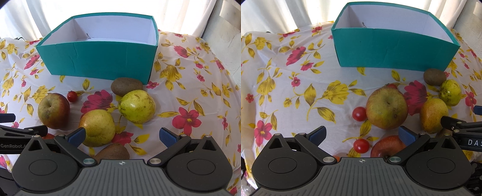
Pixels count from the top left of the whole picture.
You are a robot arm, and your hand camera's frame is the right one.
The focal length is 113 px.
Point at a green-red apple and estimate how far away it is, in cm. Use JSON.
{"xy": [386, 108], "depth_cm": 15.9}
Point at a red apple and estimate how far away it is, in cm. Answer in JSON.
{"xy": [388, 147], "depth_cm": 14.2}
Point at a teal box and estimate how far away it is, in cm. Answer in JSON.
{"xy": [391, 52], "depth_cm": 21.4}
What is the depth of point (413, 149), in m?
0.07
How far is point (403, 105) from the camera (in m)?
0.16
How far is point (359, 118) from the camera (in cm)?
19.9
